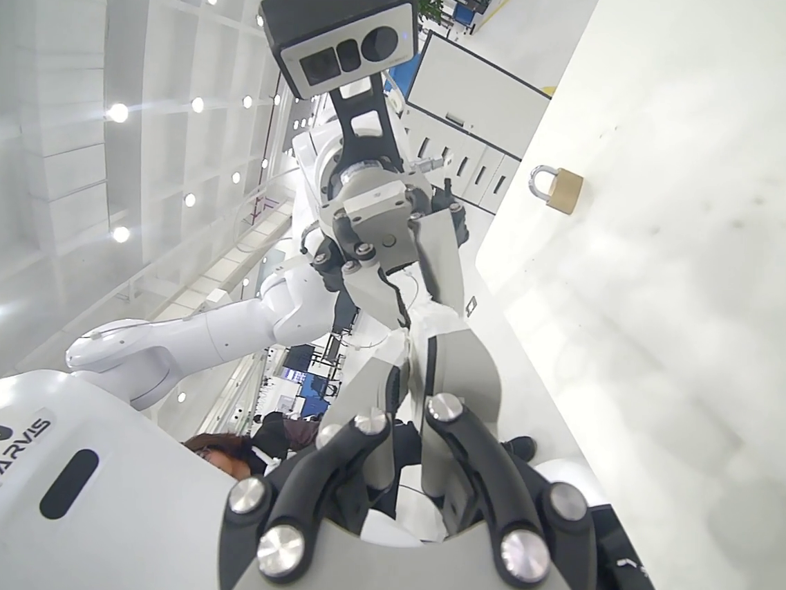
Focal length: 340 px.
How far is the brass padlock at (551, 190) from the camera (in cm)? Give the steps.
Real size ≈ 4.1 cm
Endpoints: (547, 203), (561, 169)
Size in pixels = √((561 − 547)² + (203 − 169)²) = 37 px
Depth = focal length × real size ÷ size in pixels = 340 × 4.1 ÷ 37 = 37.7 cm
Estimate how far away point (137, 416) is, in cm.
38.0
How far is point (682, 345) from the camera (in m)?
0.213
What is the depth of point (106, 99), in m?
3.015
